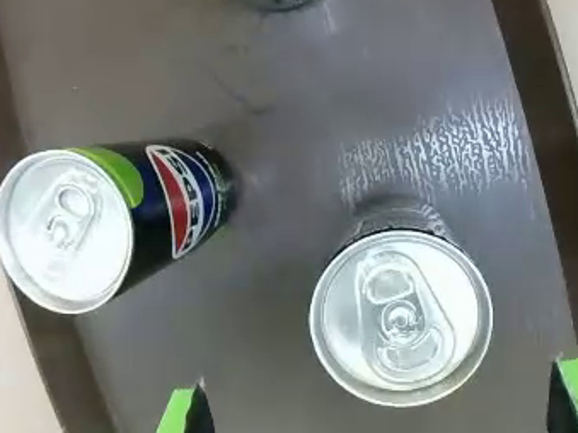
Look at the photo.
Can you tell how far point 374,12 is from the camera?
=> Approx. 28.2 cm.
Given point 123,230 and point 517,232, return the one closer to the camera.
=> Point 123,230.
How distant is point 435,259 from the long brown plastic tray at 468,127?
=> Approx. 13.1 cm.
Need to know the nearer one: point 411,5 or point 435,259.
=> Point 435,259.
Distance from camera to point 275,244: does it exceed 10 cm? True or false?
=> True.
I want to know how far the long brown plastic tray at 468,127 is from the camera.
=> Approx. 28.4 cm.
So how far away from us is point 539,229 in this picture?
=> Approx. 28.9 cm.
